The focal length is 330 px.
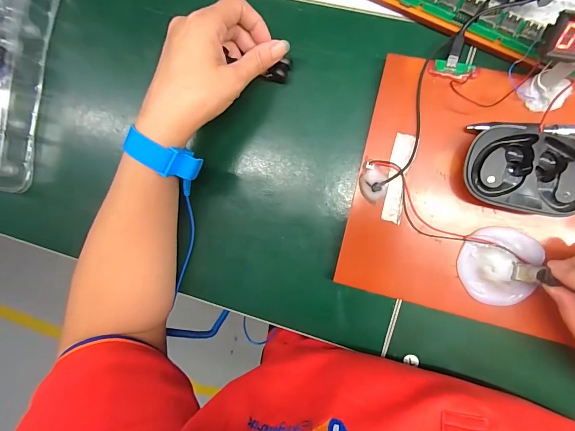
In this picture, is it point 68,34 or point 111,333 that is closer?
point 111,333

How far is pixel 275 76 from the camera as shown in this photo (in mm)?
304

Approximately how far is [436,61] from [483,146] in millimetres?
85

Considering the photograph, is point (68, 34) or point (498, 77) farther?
point (68, 34)

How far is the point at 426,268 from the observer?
0.28 meters

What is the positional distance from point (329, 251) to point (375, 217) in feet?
0.18

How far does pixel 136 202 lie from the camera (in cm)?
27.2

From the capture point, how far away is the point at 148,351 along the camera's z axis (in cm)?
28.3

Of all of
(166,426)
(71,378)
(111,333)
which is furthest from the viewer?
(111,333)

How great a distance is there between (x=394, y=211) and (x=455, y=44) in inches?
5.70

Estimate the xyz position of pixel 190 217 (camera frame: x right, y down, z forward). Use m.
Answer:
(-0.090, 0.002, 0.321)

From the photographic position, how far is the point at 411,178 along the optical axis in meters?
0.28

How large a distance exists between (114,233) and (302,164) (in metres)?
0.17

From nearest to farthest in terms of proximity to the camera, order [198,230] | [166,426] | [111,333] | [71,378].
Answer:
1. [166,426]
2. [71,378]
3. [111,333]
4. [198,230]

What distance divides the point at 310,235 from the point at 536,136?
0.19 m

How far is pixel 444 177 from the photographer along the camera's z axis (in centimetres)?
27.0

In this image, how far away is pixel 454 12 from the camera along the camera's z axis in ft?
0.87

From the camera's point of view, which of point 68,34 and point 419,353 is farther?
point 68,34

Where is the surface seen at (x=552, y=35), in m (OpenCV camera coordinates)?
(0.179, -0.122, 0.213)

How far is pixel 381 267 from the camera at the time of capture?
0.28 m

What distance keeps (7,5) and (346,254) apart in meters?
0.41

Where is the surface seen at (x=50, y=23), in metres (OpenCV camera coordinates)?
(-0.242, -0.197, 0.358)

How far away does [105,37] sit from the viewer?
1.156ft
